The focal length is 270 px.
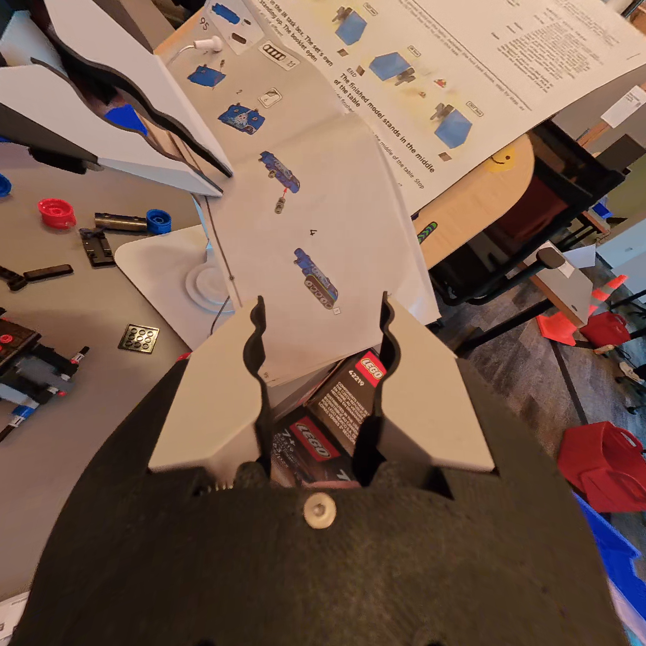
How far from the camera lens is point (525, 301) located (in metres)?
2.742

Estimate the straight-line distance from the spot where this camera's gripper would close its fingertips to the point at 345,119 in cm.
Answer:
13.7

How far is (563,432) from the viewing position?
6.209 feet

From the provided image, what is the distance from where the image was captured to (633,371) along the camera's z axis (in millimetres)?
3012

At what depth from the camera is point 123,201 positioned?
15.51 inches

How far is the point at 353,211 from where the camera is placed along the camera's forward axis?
0.598ft

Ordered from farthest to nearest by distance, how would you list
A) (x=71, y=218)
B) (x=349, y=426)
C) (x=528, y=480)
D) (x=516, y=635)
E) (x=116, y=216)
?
(x=116, y=216) → (x=71, y=218) → (x=349, y=426) → (x=528, y=480) → (x=516, y=635)

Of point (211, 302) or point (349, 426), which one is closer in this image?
point (349, 426)

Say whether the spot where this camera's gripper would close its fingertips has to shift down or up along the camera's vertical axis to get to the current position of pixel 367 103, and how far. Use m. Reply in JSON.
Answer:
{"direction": "up", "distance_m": 0.165}

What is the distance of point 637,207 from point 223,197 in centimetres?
705.0

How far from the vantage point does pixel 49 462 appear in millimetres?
228

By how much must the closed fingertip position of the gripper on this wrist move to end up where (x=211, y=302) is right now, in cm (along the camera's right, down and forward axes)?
(-15.0, -1.3, 21.3)

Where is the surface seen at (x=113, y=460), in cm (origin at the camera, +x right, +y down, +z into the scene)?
(-4.7, 3.1, 6.1)

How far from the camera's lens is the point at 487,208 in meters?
0.202

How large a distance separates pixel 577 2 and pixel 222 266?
0.399 metres

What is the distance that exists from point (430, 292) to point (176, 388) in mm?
173

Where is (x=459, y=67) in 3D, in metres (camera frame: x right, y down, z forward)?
(0.110, -0.205, 0.218)

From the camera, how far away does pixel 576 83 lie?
21.5 centimetres

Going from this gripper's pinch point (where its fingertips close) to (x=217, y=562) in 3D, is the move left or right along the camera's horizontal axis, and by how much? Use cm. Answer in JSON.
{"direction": "left", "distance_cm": 1.7}

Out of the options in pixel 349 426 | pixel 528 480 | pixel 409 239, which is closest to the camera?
pixel 528 480

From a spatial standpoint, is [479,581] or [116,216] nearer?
[479,581]

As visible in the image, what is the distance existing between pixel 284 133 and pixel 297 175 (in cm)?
5.7

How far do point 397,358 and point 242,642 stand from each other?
0.241 feet

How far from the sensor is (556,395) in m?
2.128

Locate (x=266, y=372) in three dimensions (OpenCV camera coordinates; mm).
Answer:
(-36, 32, 176)

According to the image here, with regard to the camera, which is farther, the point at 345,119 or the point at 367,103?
the point at 367,103

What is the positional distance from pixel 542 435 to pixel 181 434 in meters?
2.359
